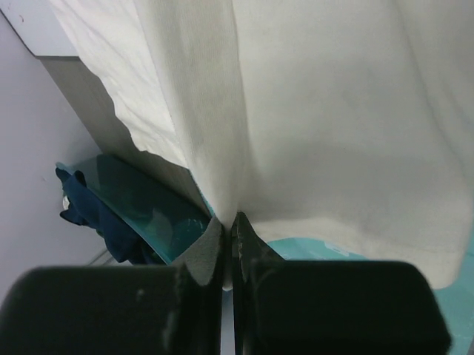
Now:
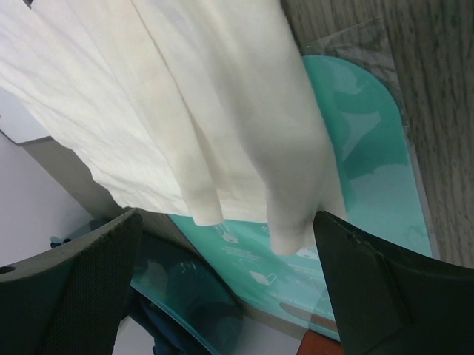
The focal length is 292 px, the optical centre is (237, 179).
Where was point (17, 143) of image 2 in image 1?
[35, 54]
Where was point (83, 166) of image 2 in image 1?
[106, 97]
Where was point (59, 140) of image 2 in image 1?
[87, 64]
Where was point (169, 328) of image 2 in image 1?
hidden
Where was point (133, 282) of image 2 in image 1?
[140, 230]
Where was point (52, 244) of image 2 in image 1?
[58, 170]
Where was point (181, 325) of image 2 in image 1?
hidden
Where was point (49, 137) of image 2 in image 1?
[77, 57]
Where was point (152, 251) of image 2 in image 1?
[161, 201]
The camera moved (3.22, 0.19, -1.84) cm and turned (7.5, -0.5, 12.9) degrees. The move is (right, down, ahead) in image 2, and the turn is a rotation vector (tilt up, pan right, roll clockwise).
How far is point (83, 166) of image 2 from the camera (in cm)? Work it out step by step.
Same point in image 1: (106, 97)
Lens distortion: small
Corrected for the turn = (106, 97) rotated by (-7.5, 0.5, -12.9) degrees = (101, 167)
Shift in x = 101 - 83 = 18 px
Pixels from centre = 101 - 237 = -136 px
Depth = (focal length × move right - pixels from centre × move ahead) / shift = (292 × 3.22 - (-136) × (-1.84)) / 18 = (940.24 - 250.24) / 18 = 690 / 18 = 38.3 cm
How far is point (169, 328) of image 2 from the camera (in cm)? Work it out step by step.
Same point in image 1: hidden, so can't triangulate
Depth ≈ 31.9 cm
